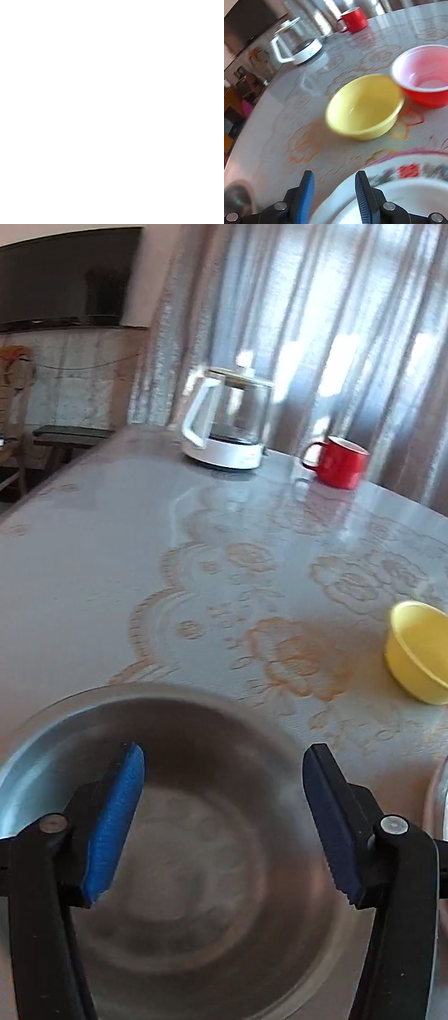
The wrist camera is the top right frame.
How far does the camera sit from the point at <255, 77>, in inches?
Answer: approx. 90.8 inches
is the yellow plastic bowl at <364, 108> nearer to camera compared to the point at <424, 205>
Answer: no
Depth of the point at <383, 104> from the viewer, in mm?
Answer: approx. 244 millimeters
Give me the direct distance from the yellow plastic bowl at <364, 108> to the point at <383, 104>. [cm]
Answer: approx. 3.2 centimeters
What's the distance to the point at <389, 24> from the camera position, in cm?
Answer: approx. 48.6 centimeters
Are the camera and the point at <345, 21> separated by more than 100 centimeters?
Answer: no
